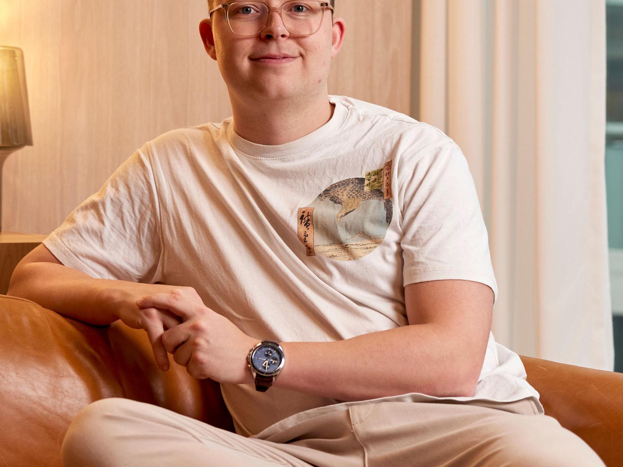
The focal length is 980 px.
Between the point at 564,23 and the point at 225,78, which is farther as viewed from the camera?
the point at 564,23

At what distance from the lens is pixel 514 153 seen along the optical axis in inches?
102

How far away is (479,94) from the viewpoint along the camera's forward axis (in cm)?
265

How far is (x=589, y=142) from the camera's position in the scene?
2.39m

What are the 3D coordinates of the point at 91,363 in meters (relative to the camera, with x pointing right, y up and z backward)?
(-0.36, -0.21, -1.58)

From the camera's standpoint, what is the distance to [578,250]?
2.39 metres

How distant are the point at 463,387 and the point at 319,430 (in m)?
0.22

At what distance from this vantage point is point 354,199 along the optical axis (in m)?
1.60

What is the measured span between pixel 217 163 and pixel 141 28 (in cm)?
83

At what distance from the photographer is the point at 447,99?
2.82 m

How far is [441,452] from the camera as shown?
1.33 metres

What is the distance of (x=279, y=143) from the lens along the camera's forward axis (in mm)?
1678

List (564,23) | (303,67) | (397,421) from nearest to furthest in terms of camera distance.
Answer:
(397,421), (303,67), (564,23)

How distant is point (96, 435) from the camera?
49.9 inches

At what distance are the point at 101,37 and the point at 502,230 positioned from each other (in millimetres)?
1129

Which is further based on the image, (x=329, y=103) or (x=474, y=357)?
(x=329, y=103)

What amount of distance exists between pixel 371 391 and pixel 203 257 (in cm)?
40

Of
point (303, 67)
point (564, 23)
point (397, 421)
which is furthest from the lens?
point (564, 23)

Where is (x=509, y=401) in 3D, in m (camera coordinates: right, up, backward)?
(0.30, -0.25, -1.48)

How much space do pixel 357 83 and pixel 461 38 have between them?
32cm

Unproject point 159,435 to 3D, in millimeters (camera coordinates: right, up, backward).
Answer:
(-199, -264, -1280)

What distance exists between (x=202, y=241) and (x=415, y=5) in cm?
150
